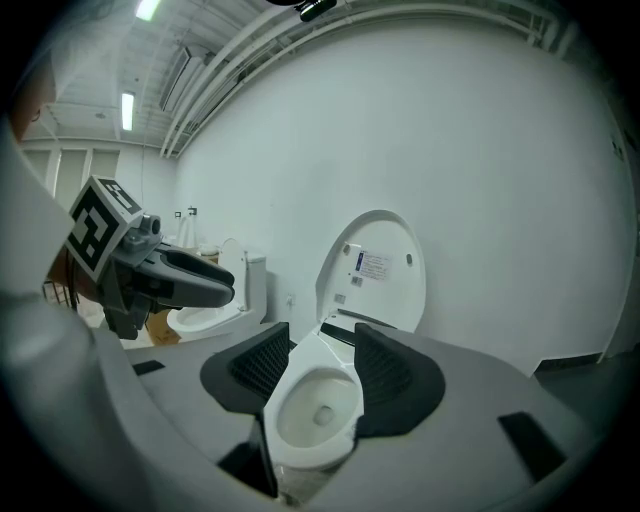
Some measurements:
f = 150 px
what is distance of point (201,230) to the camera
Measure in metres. About 1.746 metres.
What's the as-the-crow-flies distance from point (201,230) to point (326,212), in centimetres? About 191.6 centimetres.
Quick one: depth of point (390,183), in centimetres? About 63.1 centimetres.
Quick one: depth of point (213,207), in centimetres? About 151.4 centimetres.
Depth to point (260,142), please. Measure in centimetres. About 105.6 centimetres.
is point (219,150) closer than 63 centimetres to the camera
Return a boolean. False
